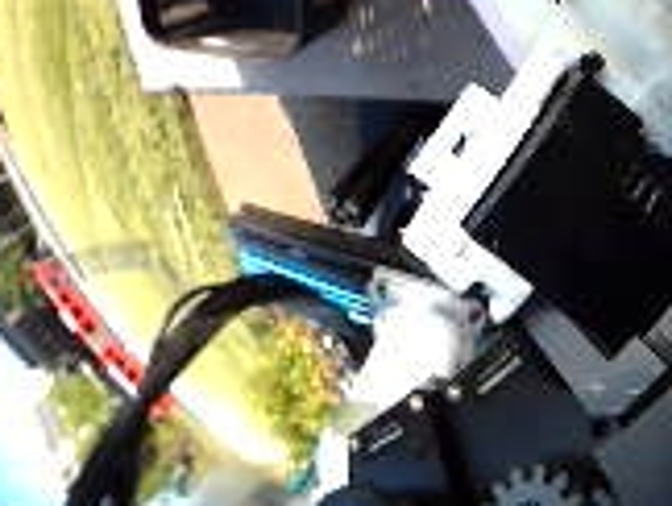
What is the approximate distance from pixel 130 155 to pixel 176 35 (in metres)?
2.229

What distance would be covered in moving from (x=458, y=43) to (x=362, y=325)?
1.334ft

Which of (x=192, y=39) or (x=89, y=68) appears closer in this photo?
(x=192, y=39)

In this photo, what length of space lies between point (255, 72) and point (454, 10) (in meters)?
0.347

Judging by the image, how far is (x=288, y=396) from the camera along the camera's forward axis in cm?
200.8

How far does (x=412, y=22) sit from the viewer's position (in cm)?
31.3

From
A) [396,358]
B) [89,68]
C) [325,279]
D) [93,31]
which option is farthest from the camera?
[89,68]

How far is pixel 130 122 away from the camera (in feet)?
5.880

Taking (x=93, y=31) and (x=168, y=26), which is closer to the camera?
(x=168, y=26)

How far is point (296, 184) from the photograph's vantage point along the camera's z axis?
140.1 centimetres

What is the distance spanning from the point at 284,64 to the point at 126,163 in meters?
2.479

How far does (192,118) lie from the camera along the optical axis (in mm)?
1472

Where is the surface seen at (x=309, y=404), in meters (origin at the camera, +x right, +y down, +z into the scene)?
(-0.161, 0.946, 1.949)

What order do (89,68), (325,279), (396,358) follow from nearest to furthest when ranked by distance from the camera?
1. (396,358)
2. (325,279)
3. (89,68)

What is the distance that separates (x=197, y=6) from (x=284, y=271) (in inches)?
17.84

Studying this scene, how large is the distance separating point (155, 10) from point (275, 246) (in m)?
0.399

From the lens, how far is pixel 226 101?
4.124 ft

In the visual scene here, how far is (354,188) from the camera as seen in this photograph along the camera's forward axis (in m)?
0.394

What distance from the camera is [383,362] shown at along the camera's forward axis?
0.353 metres

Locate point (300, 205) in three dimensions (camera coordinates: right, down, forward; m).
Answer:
(-0.167, -0.220, 1.491)

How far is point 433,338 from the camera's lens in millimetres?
344

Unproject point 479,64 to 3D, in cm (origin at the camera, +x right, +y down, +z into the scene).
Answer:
(18.0, -22.0, 31.7)

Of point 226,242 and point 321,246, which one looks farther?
point 226,242
